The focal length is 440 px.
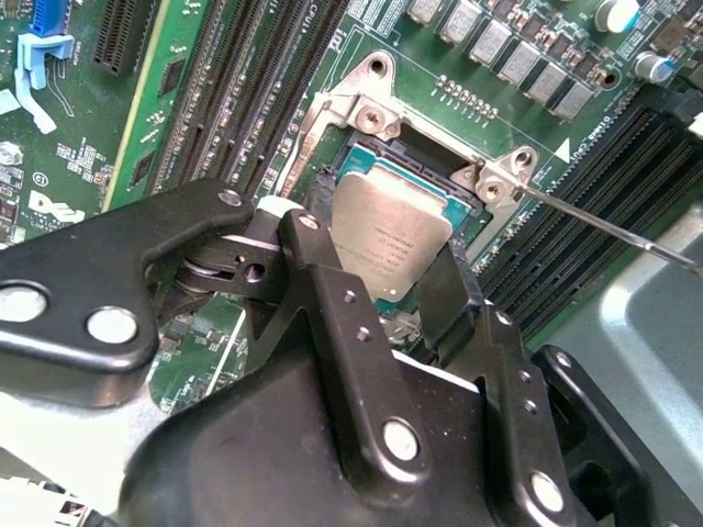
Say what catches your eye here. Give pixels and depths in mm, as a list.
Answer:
- cpu (390, 235): 148 mm

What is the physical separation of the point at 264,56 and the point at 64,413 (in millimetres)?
104

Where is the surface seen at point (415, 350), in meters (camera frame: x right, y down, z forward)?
(0.028, 0.038, 0.187)

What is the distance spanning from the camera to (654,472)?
8.9cm

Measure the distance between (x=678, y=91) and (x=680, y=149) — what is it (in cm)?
2.6

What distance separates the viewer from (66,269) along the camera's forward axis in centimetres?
6.5

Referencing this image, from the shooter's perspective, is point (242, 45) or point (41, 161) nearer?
point (242, 45)

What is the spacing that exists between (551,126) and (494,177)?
0.023 m

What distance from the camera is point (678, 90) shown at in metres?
0.120

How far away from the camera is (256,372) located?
71 mm

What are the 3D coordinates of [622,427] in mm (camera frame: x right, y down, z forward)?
(63, 38, 99)

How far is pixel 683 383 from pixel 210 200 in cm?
15.0

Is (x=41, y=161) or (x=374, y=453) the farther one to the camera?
(x=41, y=161)

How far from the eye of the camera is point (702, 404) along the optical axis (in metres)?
0.128

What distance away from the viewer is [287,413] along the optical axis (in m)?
0.065

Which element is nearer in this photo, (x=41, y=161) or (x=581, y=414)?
(x=581, y=414)

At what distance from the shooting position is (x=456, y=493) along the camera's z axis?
0.067 meters

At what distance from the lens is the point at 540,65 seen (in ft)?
0.396
